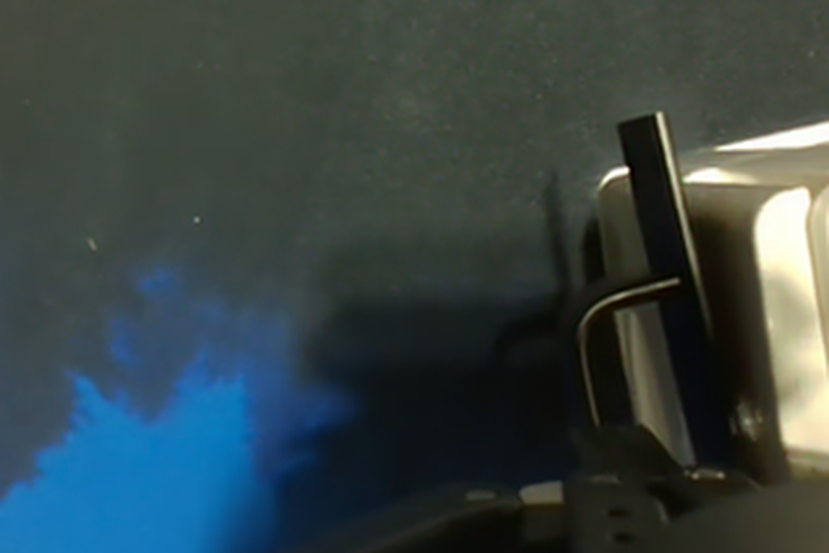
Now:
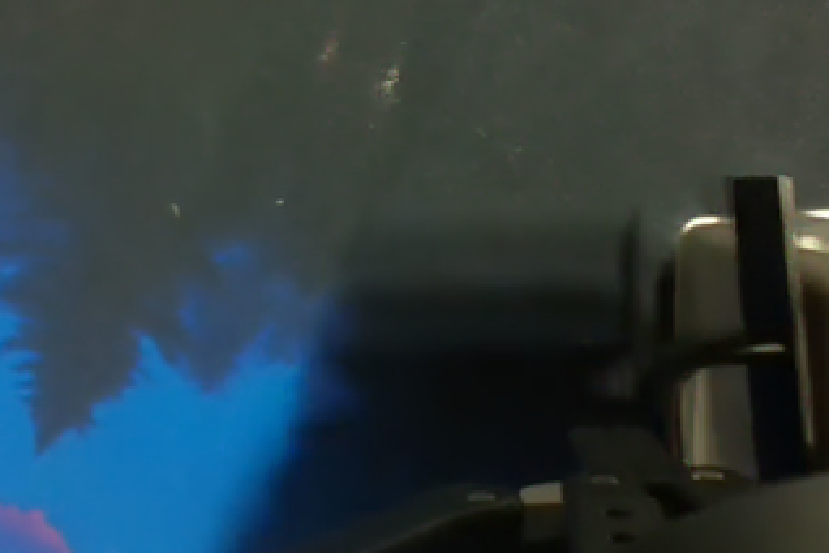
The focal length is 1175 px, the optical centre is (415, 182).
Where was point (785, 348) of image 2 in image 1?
[683, 279]
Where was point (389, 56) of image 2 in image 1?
[284, 58]
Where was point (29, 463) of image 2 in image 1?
out of view
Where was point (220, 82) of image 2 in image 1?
[117, 109]
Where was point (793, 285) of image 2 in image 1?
[682, 214]
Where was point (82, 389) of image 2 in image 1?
[25, 440]
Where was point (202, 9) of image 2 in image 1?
[87, 38]
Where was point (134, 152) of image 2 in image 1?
[40, 193]
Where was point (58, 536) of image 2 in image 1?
out of view
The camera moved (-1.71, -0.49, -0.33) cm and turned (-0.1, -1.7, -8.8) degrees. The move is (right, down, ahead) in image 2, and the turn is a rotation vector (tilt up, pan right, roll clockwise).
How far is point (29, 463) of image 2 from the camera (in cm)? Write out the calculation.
Match in image 1: out of view, so can't triangulate
Depth by eye ~ 40.2 cm
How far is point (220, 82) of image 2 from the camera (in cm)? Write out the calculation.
Match in image 1: (117, 109)
Lens distortion: small
Corrected for the turn = (117, 109) rotated by (0.1, 1.7, 8.8) degrees = (168, 66)
Parallax in x = 168 - 220 = -52 px
Pixels from centre = 168 - 415 = -247 px
Depth = (focal length * move right - pixels from centre * move ahead) / parallax = (1175 * (-1.71) - (-247) * (-0.33)) / (-52) = (-2009.25 - 81.51) / (-52) = -2090.76 / (-52) = 40.2 cm
